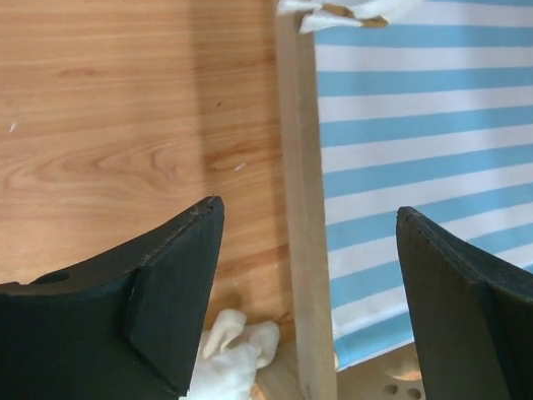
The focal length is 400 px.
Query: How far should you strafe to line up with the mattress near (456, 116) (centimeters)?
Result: 13.2 cm right
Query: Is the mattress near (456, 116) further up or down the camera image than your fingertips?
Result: up
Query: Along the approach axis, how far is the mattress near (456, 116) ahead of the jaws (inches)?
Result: 7.4 in
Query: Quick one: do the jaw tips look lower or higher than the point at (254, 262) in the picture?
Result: higher
